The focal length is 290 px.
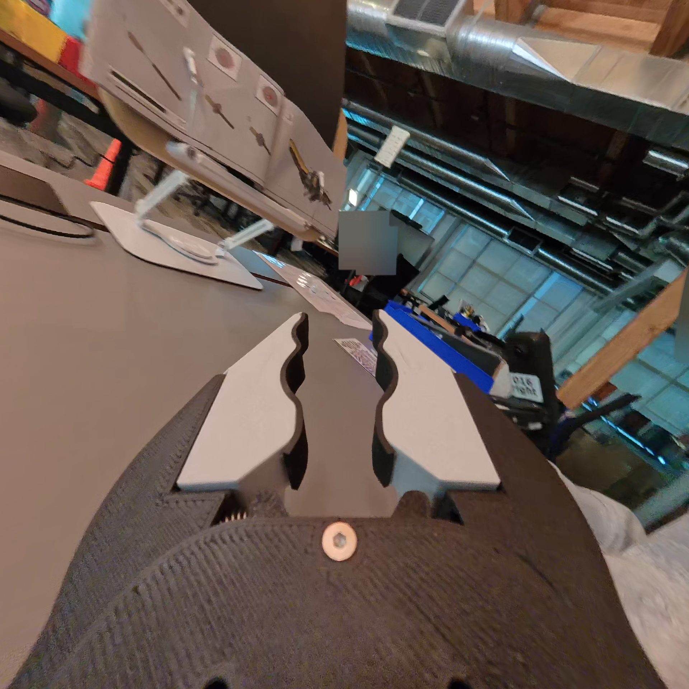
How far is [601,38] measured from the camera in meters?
2.392

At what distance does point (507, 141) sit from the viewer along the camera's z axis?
4028 millimetres

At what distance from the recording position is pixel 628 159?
3.057m

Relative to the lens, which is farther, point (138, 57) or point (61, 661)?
point (138, 57)

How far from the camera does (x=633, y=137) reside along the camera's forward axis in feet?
9.111

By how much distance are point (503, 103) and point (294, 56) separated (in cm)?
446.9

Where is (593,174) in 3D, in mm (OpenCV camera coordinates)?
(3128, -2134, 3639)

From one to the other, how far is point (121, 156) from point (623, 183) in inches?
192.82

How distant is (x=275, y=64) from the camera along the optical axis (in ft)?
1.238

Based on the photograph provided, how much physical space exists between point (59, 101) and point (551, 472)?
6.079 feet

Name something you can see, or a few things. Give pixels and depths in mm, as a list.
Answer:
- grey table [112, 354]: 213 mm
- instruction booklet [209, 97]: 313 mm

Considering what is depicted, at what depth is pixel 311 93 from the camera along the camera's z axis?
0.435 meters

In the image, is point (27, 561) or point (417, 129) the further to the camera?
point (417, 129)

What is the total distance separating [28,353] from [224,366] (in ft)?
0.427

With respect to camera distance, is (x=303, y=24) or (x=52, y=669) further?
(x=303, y=24)

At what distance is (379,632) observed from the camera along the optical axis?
0.041 m

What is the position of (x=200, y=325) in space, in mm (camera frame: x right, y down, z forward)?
(-157, -21, 315)

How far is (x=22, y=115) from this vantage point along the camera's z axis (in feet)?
4.854
